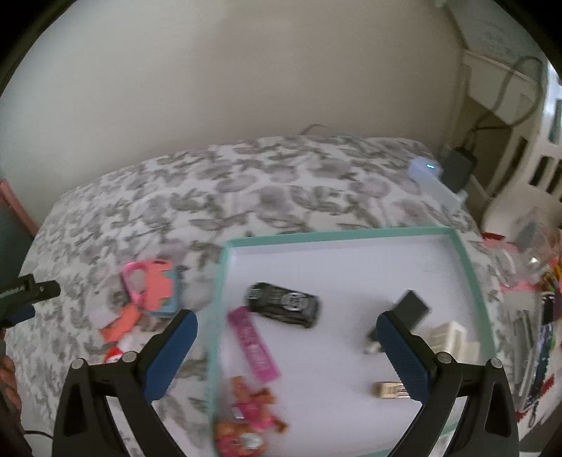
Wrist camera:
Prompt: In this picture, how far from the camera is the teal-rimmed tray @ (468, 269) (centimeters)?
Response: roughly 19.3 centimeters

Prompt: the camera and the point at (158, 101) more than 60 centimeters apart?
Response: no

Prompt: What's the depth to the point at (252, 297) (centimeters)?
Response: roughly 20.8 centimeters

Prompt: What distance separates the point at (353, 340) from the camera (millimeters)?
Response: roughly 189 millimeters

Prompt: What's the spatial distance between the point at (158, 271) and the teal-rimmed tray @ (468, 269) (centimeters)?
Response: roughly 37.5 centimeters

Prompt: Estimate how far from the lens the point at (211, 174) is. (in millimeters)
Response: roughly 364 millimeters

